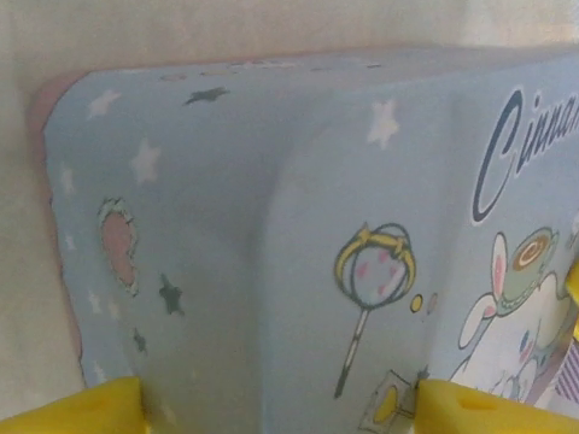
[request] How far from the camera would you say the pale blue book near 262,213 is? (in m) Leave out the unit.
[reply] 0.055
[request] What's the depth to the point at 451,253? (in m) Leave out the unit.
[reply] 0.088
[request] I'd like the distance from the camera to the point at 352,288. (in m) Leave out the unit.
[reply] 0.067
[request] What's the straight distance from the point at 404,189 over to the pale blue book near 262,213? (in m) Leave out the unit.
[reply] 0.025
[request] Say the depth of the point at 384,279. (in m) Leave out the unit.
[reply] 0.073
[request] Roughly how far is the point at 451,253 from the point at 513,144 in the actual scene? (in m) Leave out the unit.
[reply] 0.027
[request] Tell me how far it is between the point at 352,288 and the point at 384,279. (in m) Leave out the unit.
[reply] 0.008
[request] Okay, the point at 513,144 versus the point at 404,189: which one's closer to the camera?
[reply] point at 404,189
